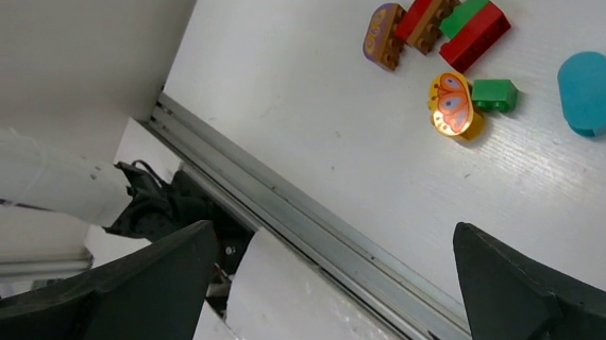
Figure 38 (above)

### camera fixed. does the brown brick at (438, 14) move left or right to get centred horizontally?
left

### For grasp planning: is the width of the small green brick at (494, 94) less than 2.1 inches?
Yep.

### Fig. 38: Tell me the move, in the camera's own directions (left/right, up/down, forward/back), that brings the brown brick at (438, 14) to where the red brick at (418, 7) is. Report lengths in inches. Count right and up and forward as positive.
[-0.7, 0.4, 0.4]

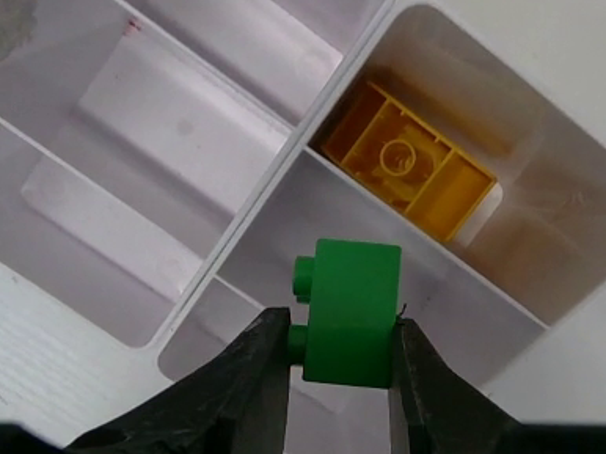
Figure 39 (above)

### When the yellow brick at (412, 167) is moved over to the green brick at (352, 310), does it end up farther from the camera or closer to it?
closer

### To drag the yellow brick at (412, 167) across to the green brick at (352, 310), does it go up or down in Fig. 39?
down

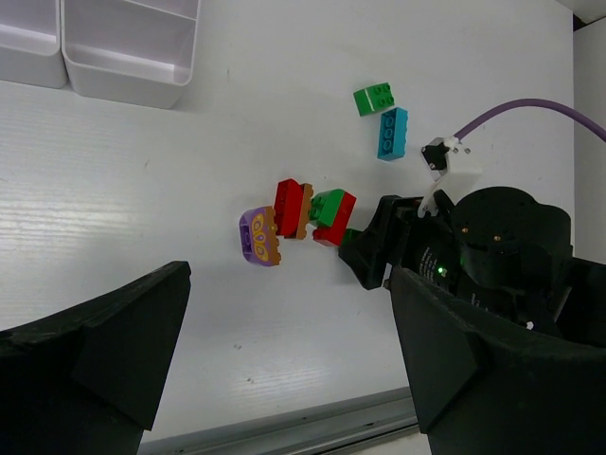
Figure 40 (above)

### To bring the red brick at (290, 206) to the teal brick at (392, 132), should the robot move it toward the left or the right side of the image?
right

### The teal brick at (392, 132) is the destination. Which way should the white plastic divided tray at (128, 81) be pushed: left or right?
right

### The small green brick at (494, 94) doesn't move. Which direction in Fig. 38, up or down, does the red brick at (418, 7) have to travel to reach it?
down

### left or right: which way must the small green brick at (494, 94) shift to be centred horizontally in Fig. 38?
left

